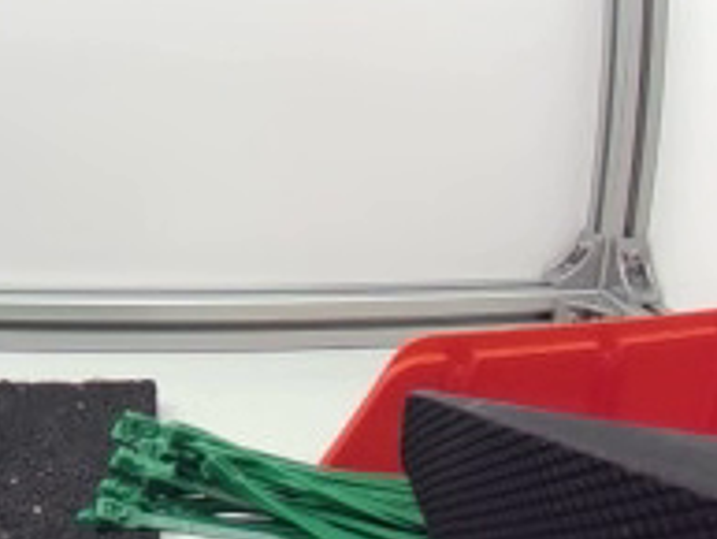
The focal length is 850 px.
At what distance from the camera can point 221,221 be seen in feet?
2.059

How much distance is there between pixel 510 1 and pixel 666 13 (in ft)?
0.413

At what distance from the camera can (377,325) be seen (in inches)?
25.20

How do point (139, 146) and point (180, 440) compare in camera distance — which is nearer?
point (180, 440)

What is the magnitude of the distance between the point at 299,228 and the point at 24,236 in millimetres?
209

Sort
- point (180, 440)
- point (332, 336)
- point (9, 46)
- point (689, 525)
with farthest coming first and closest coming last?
1. point (332, 336)
2. point (9, 46)
3. point (180, 440)
4. point (689, 525)

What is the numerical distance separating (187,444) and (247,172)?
0.373 meters

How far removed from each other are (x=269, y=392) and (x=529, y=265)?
0.857ft

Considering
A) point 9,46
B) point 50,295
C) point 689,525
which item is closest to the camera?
point 689,525

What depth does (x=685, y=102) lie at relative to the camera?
1.965 ft

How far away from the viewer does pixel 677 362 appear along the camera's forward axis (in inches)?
14.11

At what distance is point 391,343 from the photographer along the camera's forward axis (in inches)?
25.19

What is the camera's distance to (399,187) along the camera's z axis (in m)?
0.652

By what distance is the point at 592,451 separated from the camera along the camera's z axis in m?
0.071

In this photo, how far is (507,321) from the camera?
66.7 centimetres

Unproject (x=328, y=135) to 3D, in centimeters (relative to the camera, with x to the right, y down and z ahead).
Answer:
(-2.1, -9.9, 62.7)

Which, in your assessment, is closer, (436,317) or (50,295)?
(50,295)

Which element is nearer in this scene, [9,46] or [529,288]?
[9,46]

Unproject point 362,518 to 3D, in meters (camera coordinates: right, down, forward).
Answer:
(0.004, 0.088, 0.292)

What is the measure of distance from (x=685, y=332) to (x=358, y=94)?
1.119 ft

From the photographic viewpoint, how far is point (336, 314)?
626mm

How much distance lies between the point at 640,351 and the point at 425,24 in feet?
1.151

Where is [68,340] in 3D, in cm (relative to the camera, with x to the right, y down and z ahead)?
(-20.6, 5.3, 58.2)
